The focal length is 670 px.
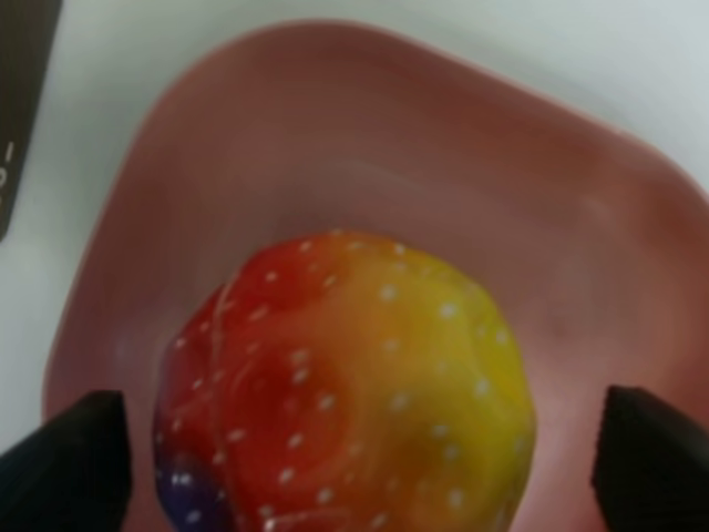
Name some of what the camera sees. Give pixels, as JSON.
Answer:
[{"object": "ball", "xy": [349, 388]}, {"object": "bowl", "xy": [334, 133]}]

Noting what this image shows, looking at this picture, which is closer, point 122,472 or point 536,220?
point 122,472

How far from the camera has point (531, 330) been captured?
13.9 cm

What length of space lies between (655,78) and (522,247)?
1.71 inches

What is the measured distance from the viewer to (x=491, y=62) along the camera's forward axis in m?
0.14

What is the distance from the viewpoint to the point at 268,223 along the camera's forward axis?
13.9 cm

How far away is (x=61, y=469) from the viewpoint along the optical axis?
8.9 cm

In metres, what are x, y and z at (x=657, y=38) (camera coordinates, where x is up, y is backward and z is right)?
(0.046, -0.138, 0.061)

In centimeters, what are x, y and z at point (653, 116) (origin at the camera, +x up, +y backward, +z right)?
(3.0, -13.6, 5.9)

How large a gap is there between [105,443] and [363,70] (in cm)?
8.1

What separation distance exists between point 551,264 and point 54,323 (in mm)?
109

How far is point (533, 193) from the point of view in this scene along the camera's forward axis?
0.14 metres

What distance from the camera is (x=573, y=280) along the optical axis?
137 mm

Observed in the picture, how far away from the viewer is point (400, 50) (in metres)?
0.13

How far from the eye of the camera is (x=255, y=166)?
13.7 cm

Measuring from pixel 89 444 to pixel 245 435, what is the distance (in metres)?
0.02

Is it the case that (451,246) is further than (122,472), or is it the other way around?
(451,246)
